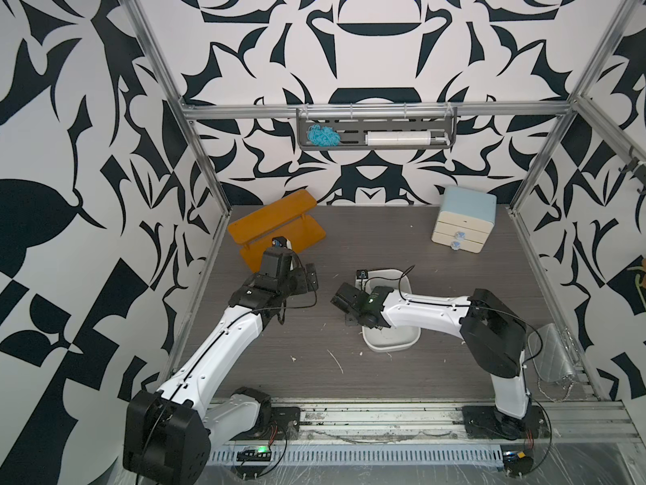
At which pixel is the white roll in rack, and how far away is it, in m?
(372, 138), 0.917 m
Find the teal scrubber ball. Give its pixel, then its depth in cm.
(318, 134), 92.1 cm
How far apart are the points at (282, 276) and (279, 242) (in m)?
0.12
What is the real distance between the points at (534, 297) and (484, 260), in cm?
18.7
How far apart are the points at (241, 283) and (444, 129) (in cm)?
74.3
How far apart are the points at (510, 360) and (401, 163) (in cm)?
78.2
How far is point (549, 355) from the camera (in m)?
0.80
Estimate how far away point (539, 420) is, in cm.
74.8
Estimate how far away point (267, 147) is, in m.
1.05
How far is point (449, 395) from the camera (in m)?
0.80
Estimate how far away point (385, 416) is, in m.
0.77
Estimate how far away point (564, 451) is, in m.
0.71
